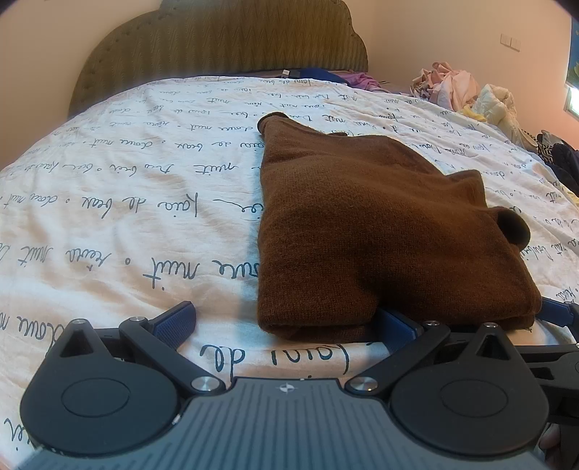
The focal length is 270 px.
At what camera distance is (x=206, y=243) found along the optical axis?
0.566 ft

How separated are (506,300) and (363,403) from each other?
136 millimetres

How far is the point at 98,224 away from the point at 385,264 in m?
0.205

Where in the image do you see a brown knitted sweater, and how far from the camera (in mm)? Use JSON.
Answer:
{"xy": [362, 231], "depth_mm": 136}

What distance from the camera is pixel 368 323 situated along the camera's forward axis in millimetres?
127

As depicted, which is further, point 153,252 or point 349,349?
point 153,252

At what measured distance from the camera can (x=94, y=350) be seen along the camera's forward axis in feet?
0.214

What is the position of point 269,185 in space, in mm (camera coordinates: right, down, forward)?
(-11, -40, 182)

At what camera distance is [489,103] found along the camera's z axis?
625 mm

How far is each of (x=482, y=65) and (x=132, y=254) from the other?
2363 mm

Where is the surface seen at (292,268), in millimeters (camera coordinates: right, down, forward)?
(3, 12, 128)

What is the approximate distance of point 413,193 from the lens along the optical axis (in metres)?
0.175

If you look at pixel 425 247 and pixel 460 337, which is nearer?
pixel 460 337

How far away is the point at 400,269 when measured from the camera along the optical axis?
13.1 centimetres

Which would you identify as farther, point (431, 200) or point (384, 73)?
point (384, 73)

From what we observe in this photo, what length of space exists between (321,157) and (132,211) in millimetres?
156

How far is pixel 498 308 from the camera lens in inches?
4.75

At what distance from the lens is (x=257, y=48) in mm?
1056
